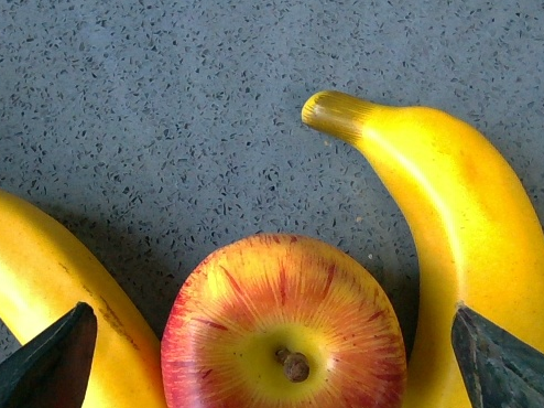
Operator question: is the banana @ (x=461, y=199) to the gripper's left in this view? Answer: no
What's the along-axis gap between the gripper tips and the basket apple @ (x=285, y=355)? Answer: 0.9 centimeters
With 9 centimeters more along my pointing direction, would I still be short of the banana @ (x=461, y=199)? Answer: no
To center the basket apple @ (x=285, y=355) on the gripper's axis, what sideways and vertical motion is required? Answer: right: 0.7 centimeters / down: 2.1 centimeters
